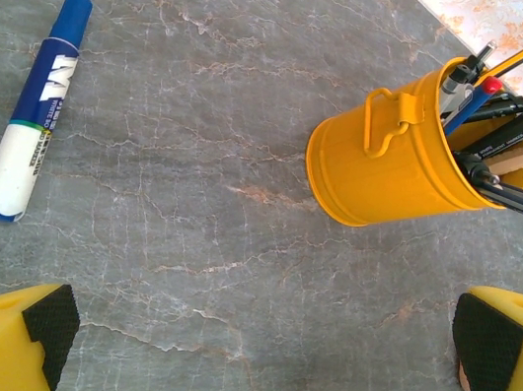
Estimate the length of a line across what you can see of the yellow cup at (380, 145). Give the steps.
Real size ≈ 12.6 cm
Opposite edges: (306, 155), (488, 132)
Apparent size = sqrt((488 - 306)^2 + (155 - 132)^2) = 183 px
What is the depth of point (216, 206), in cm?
24.9
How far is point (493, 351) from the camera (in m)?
0.081
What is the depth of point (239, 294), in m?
0.244
